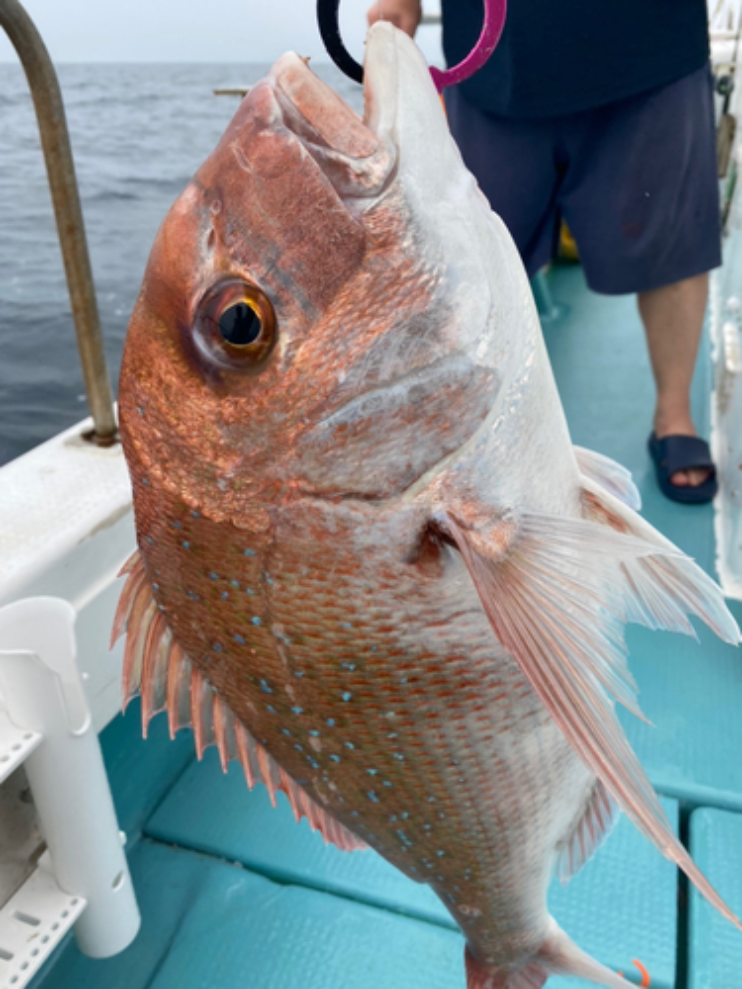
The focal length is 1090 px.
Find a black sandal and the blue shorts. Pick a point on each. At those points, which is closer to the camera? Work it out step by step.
Black sandal: pixel (683, 461), depth ≈ 220.8 cm
Blue shorts: pixel (606, 182), depth ≈ 198.0 cm
Comparison: 198.0 < 220.8
Answer: blue shorts
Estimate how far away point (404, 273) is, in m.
0.918
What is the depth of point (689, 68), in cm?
186.9
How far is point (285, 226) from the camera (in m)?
0.897
